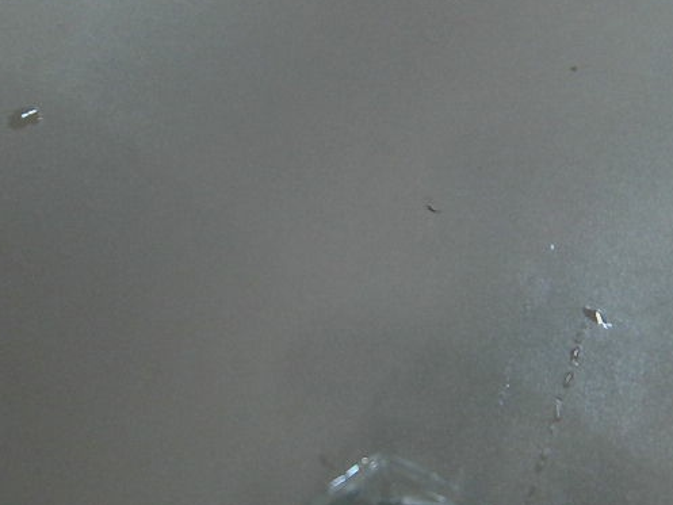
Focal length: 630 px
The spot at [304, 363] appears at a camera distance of 19.1 centimetres.
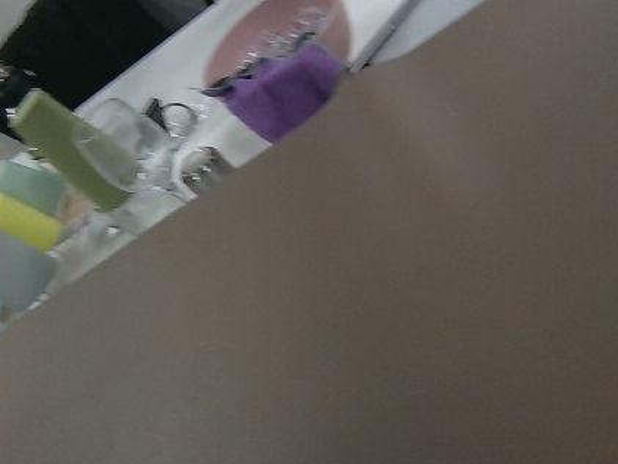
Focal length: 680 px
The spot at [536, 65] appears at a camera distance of 49.7 centimetres.
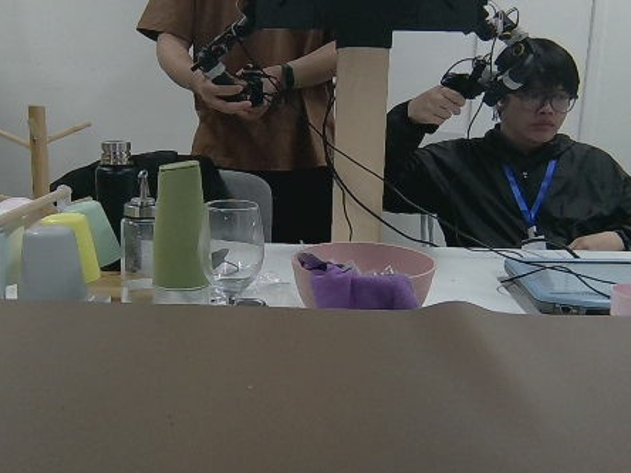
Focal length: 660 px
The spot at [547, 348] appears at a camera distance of 60.0 centimetres.
